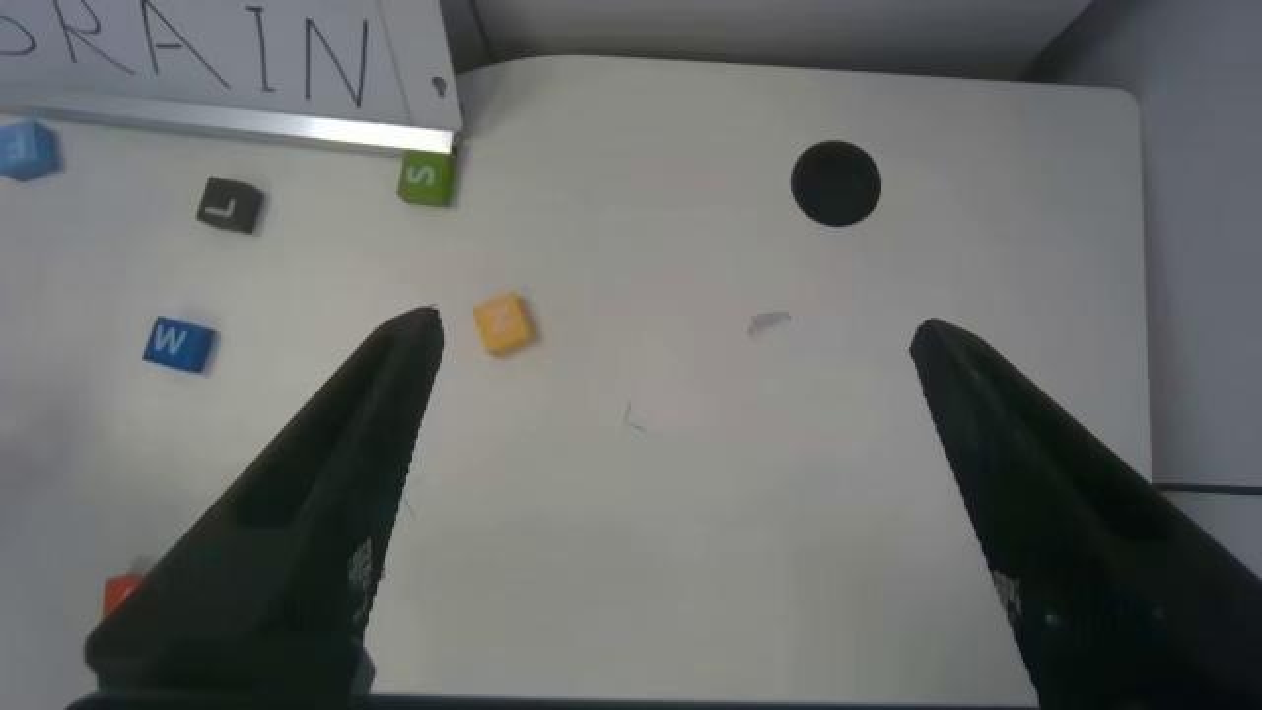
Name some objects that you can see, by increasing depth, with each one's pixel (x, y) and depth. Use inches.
- whiteboard: [367, 62]; 15.0 in
- yellow letter cube: [503, 324]; 15.5 in
- blue letter cube: [182, 346]; 15.6 in
- black letter cube: [229, 206]; 16.0 in
- green letter cube: [426, 178]; 16.0 in

